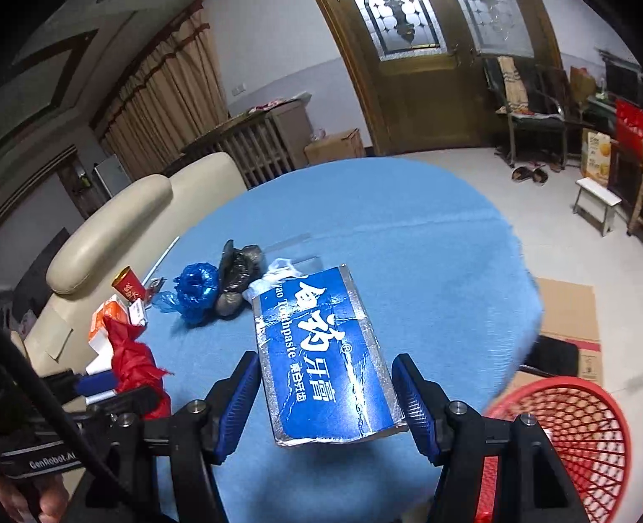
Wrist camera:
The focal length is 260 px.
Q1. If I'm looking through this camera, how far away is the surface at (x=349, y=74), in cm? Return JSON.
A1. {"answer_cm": 197.4}

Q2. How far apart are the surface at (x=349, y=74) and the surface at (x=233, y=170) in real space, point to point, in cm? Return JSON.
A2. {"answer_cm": 179.6}

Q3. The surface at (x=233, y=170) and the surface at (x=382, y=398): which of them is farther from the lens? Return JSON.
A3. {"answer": "surface at (x=233, y=170)"}

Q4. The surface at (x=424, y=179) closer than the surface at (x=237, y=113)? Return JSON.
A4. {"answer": true}

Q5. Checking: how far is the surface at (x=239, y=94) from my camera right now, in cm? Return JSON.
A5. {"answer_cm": 233.5}

